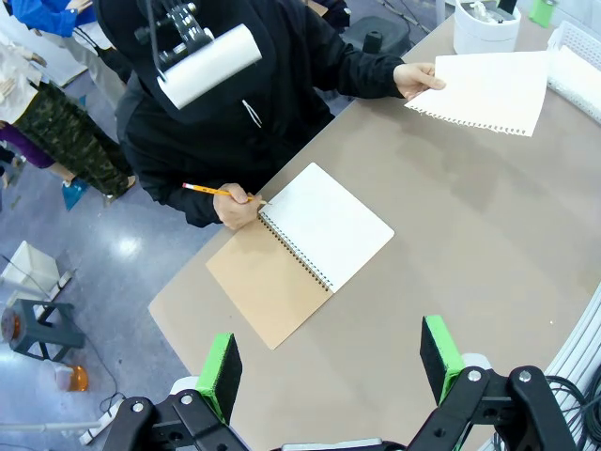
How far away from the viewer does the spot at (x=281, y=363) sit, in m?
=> ~0.525m
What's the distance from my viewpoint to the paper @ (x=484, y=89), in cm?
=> ~40.6cm
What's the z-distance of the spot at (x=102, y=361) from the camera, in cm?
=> ~156.9cm
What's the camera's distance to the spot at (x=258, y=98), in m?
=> ~0.579m
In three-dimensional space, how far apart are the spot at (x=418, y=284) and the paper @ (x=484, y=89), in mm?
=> ~313mm
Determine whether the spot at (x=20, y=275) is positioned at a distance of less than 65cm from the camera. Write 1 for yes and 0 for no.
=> 0
